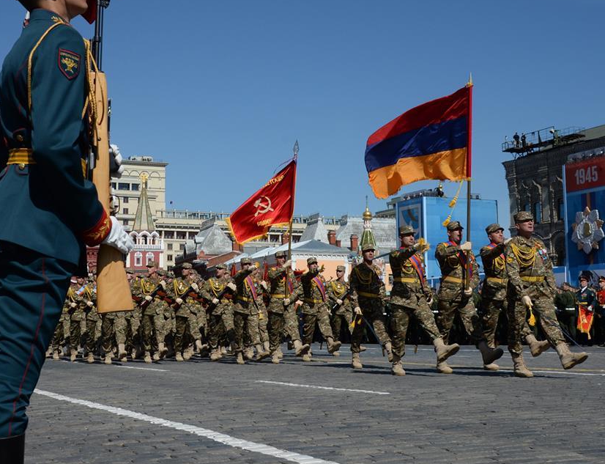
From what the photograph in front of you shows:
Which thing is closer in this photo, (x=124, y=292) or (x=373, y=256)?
(x=124, y=292)

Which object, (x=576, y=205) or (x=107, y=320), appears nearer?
(x=107, y=320)

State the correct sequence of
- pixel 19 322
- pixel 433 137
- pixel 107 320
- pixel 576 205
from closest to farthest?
1. pixel 19 322
2. pixel 433 137
3. pixel 107 320
4. pixel 576 205

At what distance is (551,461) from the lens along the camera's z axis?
507 centimetres

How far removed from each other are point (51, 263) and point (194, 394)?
6757mm

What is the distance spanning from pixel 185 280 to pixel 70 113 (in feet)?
56.2

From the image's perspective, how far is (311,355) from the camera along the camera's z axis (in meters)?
21.4

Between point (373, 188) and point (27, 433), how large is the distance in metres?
10.6

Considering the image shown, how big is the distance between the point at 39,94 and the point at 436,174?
12.4 m

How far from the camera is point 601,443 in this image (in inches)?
224

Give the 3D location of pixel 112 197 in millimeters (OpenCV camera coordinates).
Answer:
(-826, -149, 3746)

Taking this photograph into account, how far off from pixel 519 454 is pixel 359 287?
10308mm

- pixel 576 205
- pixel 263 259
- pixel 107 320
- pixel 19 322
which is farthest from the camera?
pixel 263 259

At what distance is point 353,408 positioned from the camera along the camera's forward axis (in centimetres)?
802

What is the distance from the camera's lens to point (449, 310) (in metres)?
13.8

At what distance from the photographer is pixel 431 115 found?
15106mm

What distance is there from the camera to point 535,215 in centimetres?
6994

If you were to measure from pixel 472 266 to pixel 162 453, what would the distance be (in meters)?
8.74

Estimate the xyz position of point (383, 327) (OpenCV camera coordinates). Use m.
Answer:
(1.38, 1.63, 15.02)

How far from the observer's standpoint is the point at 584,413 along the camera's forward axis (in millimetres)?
7319

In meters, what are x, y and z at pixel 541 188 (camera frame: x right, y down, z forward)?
(18.79, -3.47, 69.41)

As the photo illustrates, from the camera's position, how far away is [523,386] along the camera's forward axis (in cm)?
1017

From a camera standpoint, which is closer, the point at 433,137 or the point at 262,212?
the point at 433,137
